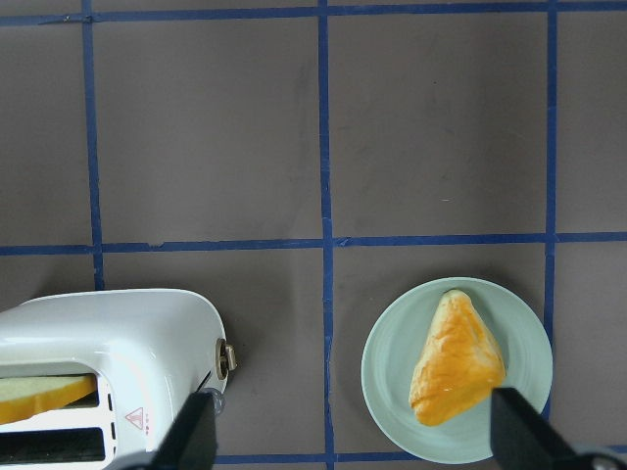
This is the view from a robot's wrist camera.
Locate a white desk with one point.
No white desk visible
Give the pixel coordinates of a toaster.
108,343
